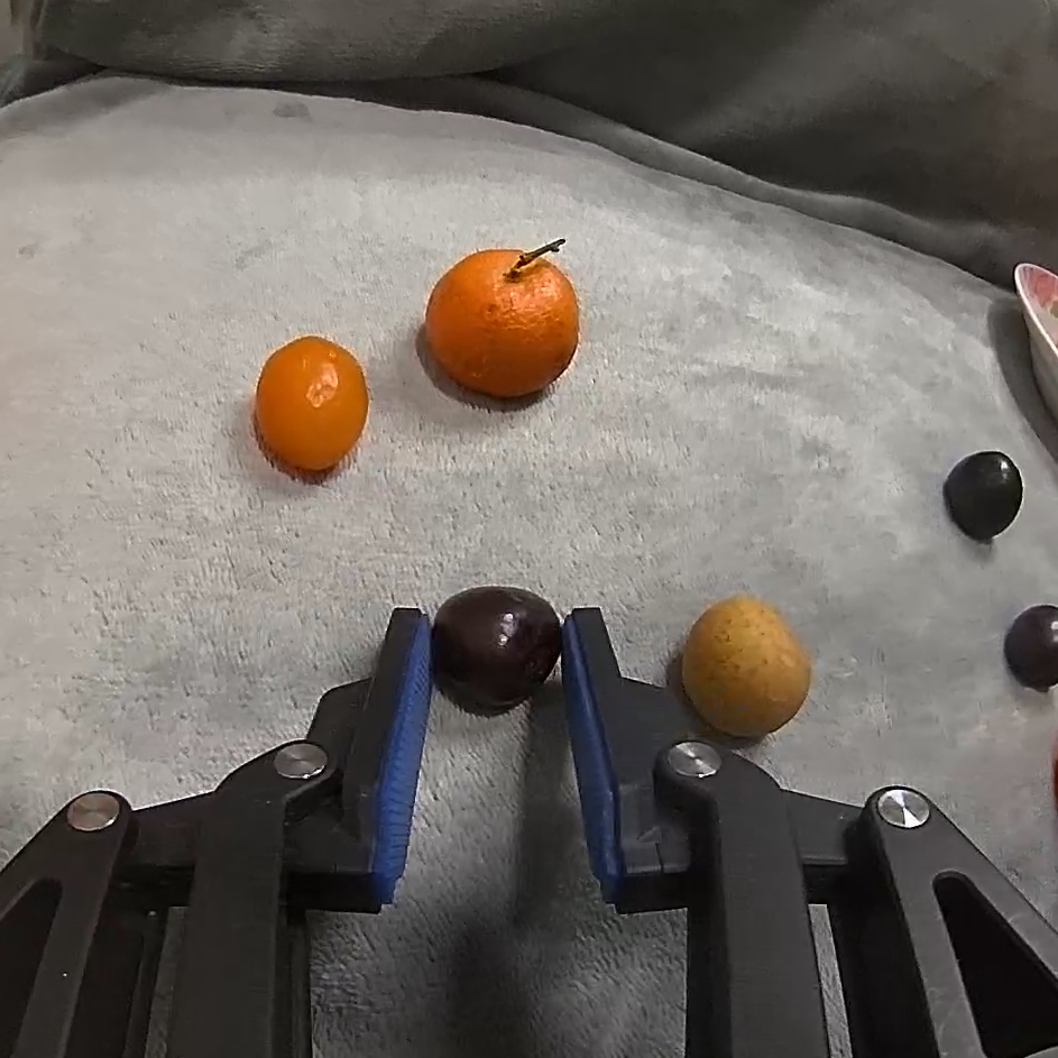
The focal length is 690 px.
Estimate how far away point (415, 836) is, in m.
0.100
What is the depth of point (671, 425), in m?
0.176
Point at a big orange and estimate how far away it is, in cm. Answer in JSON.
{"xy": [500, 321], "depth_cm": 15.3}
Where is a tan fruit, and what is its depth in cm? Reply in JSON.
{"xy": [744, 665], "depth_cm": 11.6}
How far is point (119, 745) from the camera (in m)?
0.096
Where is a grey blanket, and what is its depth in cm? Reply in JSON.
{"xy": [90, 589], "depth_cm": 11.2}
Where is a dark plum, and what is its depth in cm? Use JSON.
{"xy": [495, 645], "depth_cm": 11.4}
